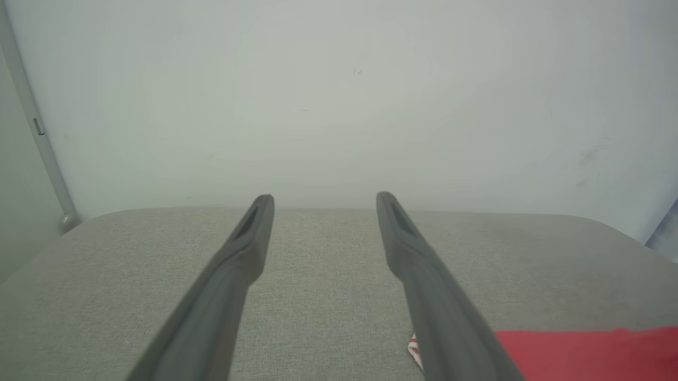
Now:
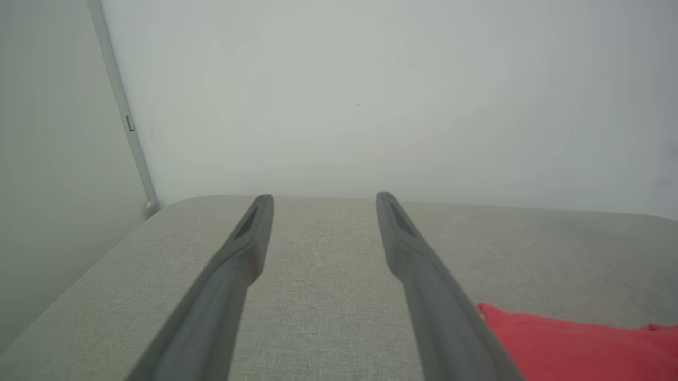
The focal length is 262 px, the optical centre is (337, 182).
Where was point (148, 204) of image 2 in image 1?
[65, 218]
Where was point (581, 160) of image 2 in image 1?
[512, 165]
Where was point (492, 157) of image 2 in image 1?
[434, 163]
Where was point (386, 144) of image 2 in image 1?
[332, 151]
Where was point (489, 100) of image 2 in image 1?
[429, 109]
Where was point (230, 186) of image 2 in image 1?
[163, 196]
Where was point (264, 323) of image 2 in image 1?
hidden
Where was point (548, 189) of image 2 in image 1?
[484, 192]
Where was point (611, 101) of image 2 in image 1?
[537, 111]
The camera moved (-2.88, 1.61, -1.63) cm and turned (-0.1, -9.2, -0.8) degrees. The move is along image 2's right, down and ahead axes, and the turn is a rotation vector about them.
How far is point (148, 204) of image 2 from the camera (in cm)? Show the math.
Same point in image 1: (65, 218)
Lens distortion: too large to triangulate
Depth: about 69.6 cm
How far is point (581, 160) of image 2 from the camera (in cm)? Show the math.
Same point in image 1: (512, 165)
Lens distortion: too large to triangulate
Depth: about 62.9 cm
